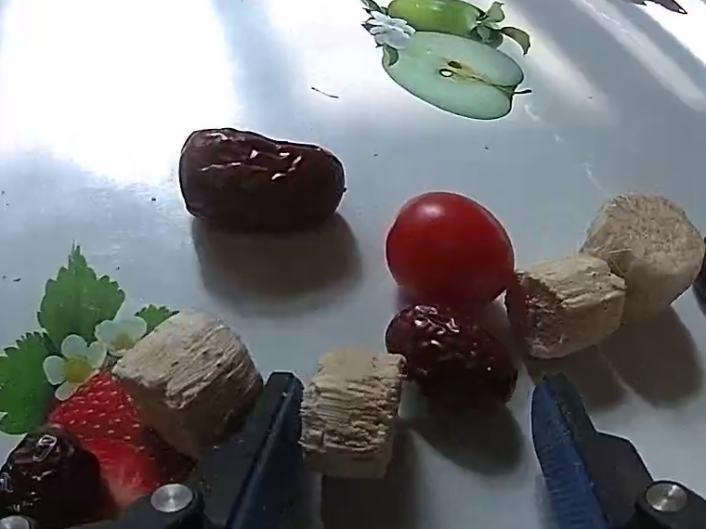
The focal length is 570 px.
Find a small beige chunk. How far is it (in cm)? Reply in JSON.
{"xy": [353, 411], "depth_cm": 10.5}
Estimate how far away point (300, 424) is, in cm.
10.5
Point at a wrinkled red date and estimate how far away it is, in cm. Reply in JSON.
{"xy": [451, 355], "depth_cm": 12.4}
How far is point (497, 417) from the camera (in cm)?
13.5
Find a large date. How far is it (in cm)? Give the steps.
Location: (260, 179)
Edge pixels: (178, 169), (340, 201)
Size in the image = √((340 - 178)² + (201 - 169)²) = 165 px
Physical size ≈ 4.3 cm
Distance from the camera = focal length · physical size / size in the image = 570 · 4.3 / 165 = 14.9 cm
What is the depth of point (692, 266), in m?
0.141
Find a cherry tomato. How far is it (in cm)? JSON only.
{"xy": [451, 244], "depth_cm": 13.2}
